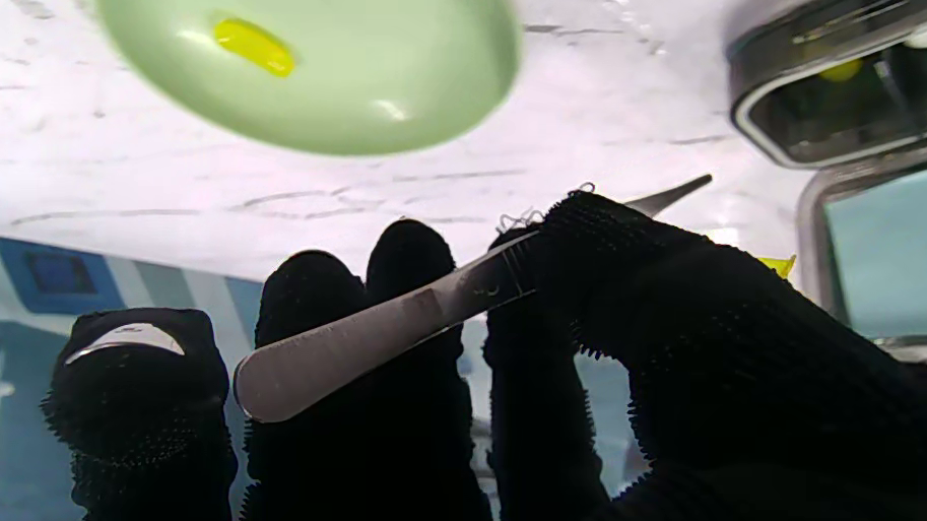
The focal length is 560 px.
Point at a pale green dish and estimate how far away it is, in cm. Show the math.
Pixel: (393, 21)
Edges: (121, 51), (519, 51)
Size in pixels = 519 - 121 = 398 px
Real size ≈ 9.9 cm
Distance from the camera = focal length · real size / size in pixels = 560 · 9.9 / 398 = 13.9 cm
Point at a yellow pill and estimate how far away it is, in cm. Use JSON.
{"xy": [244, 39], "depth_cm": 15.0}
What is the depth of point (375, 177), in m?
0.241
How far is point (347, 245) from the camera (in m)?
0.322
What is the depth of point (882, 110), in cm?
16.1
